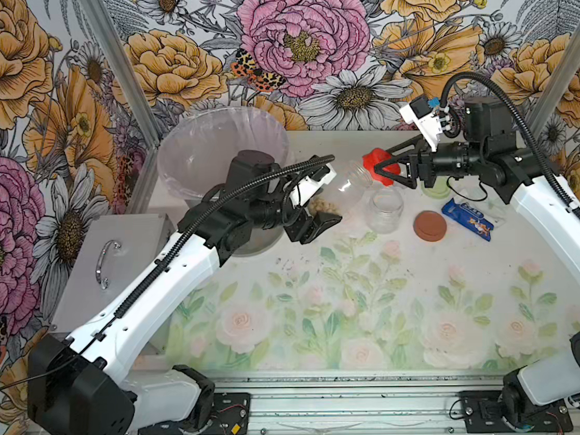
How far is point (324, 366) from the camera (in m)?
0.814
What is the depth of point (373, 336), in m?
0.850
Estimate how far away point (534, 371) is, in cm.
62.4
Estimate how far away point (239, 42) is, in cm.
102.8
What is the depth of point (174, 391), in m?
0.585
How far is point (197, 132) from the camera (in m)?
0.893
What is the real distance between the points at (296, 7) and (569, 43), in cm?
71.7
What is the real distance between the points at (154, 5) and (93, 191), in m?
0.473
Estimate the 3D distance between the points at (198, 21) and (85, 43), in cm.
26.4
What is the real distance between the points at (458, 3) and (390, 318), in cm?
75.8
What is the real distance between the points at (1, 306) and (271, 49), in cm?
78.5
